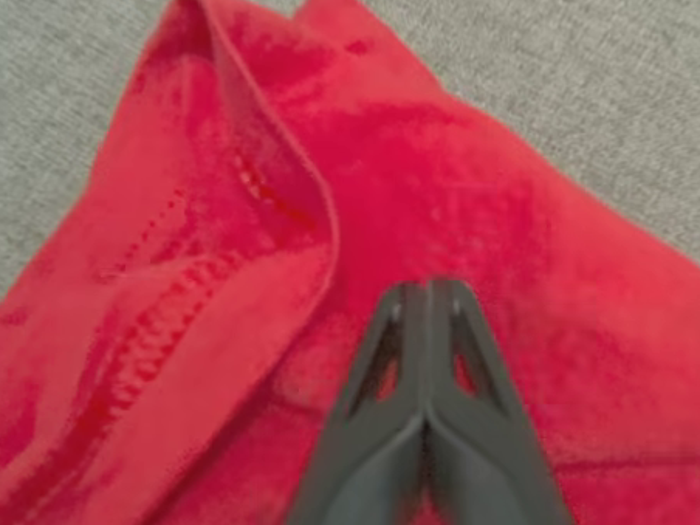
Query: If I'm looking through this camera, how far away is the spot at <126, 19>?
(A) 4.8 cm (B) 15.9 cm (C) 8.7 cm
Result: B
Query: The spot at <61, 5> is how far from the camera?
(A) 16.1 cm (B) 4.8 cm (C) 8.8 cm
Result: A
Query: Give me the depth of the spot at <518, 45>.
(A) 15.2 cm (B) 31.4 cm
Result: A
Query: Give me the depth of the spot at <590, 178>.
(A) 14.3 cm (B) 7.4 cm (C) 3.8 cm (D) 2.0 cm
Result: A
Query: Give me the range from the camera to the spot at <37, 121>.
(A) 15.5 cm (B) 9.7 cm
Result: A
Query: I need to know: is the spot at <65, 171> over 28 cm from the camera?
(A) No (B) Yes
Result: A
